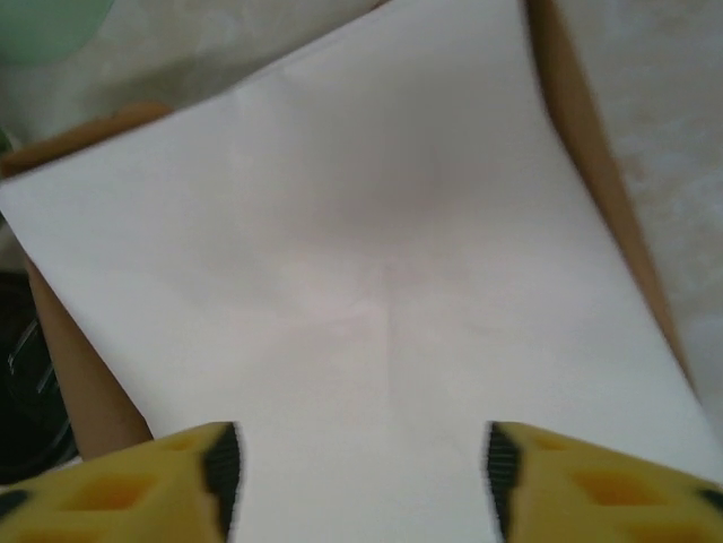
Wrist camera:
<question>What's the lateral misalignment of the white paper sheet @ (355, 259) relative to the jaws, in meters?</question>
<answer>left: 0.003</answer>
<question>Forward gap along the approach axis between gripper tips and the white paper sheet @ (355, 259), in meters? Digits only.</question>
<answer>0.122</answer>
